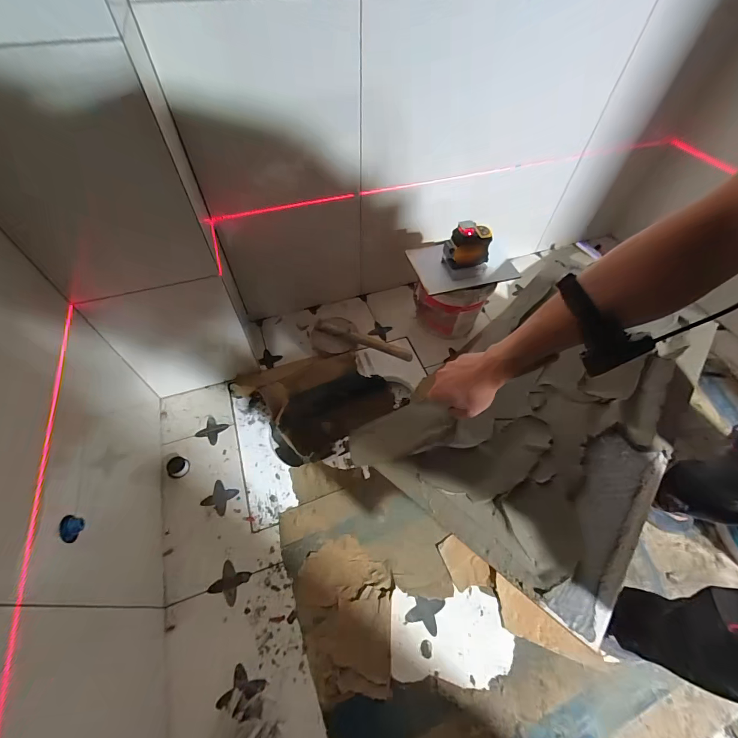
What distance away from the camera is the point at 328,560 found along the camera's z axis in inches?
32.41

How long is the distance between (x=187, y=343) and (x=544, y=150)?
1.376 m

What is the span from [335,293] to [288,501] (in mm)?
752

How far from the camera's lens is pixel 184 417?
1032 mm

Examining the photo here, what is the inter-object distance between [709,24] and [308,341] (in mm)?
1542

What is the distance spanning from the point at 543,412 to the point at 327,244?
2.707 ft

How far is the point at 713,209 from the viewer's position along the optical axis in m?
0.299

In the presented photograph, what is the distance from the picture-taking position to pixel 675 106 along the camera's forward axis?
122.9cm

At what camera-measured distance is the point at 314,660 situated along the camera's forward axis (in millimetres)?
716

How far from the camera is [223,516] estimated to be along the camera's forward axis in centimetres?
88.1

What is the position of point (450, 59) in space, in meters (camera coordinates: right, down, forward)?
(0.227, -0.862, 0.961)

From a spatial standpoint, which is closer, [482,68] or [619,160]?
[482,68]

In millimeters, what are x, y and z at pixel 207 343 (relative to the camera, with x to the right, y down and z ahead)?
(-510, -80, 1092)

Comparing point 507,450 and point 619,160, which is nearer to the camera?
point 507,450

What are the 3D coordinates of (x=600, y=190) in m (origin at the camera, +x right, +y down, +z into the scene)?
(0.966, -0.746, 1.442)

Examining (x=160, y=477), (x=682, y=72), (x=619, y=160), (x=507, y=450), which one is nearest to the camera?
(x=507, y=450)

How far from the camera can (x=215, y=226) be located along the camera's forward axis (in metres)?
0.955

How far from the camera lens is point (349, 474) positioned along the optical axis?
942mm

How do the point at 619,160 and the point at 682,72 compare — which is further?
the point at 619,160

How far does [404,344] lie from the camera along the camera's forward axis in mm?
1183

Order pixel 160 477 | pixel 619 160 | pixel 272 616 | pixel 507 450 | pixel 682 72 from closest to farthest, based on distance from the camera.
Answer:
pixel 507 450, pixel 272 616, pixel 160 477, pixel 682 72, pixel 619 160

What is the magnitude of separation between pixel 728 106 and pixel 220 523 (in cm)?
217.5

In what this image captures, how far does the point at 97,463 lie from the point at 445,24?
1.416 meters
